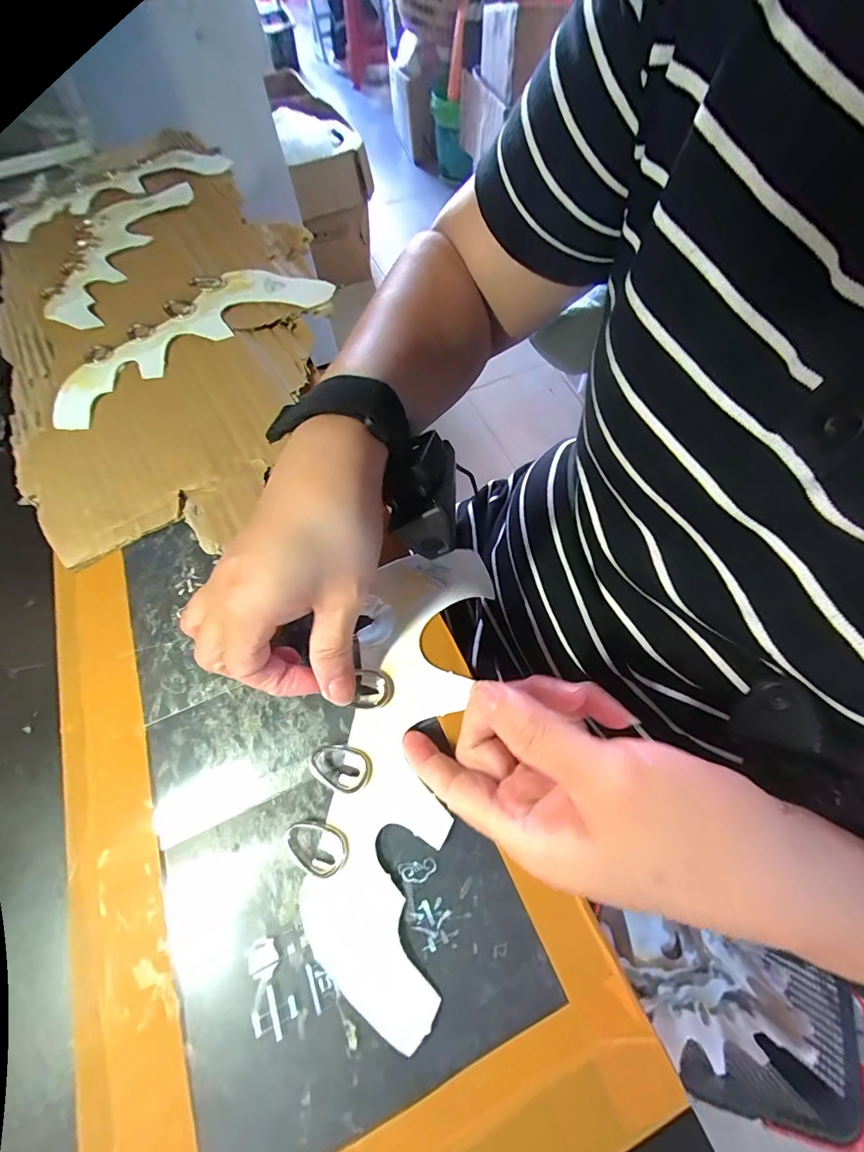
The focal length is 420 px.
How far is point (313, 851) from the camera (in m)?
0.19
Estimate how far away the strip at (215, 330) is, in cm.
34.7
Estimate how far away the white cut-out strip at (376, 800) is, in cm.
21.5
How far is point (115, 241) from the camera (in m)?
0.38
